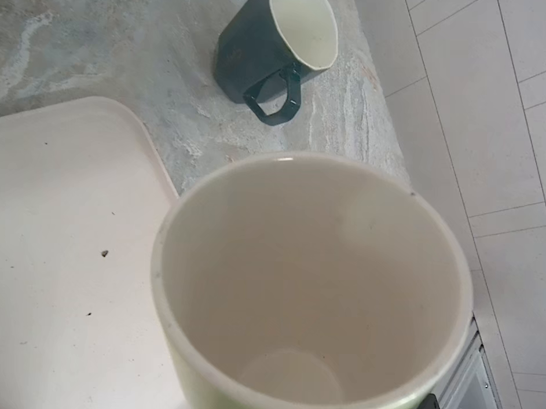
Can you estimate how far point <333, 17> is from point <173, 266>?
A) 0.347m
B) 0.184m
A
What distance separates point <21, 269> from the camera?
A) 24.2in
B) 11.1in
B
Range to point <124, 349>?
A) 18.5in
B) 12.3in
B
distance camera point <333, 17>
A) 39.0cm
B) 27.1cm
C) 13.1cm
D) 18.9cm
A
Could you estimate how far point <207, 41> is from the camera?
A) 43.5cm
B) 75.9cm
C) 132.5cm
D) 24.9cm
A
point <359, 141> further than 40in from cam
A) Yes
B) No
B
